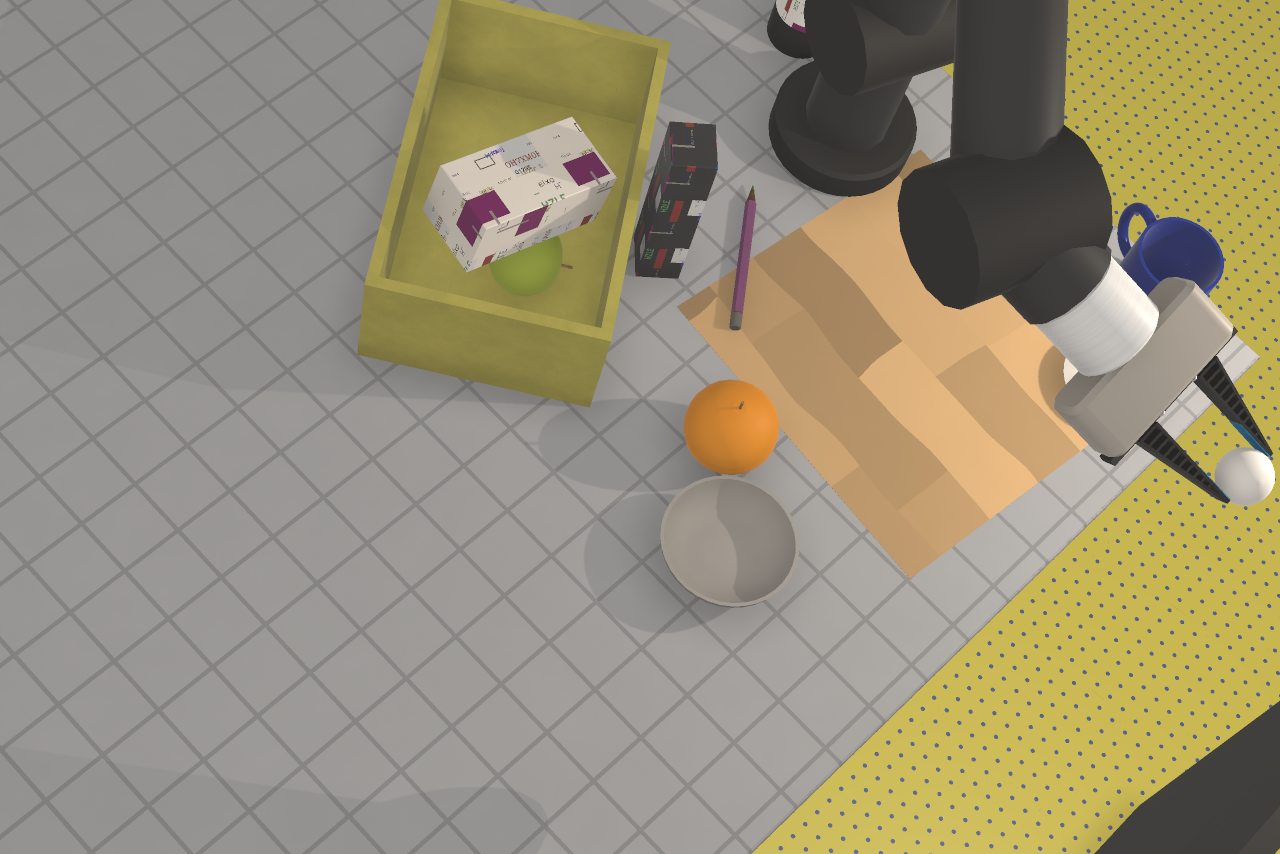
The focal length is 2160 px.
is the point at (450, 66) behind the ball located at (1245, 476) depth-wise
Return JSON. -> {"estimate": true}
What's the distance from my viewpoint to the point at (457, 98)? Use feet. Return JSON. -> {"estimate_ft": 6.3}
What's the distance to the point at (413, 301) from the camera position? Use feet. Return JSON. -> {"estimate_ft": 5.6}
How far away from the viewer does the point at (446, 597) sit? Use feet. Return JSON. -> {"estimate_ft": 5.7}
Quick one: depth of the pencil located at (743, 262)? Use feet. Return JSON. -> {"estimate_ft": 6.2}
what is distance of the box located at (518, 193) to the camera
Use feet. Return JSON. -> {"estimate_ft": 5.7}
